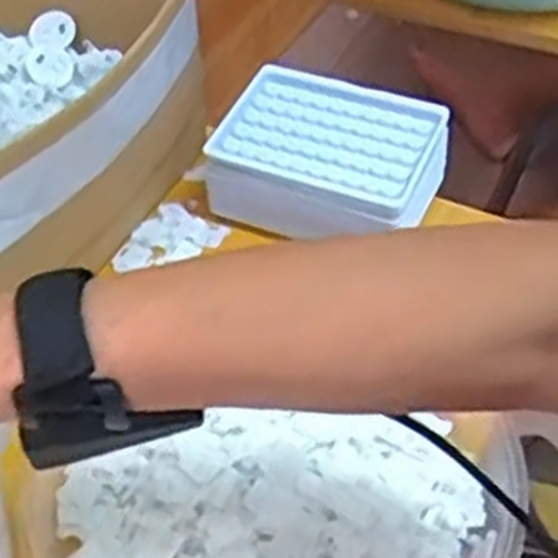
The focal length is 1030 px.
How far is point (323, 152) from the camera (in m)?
0.635
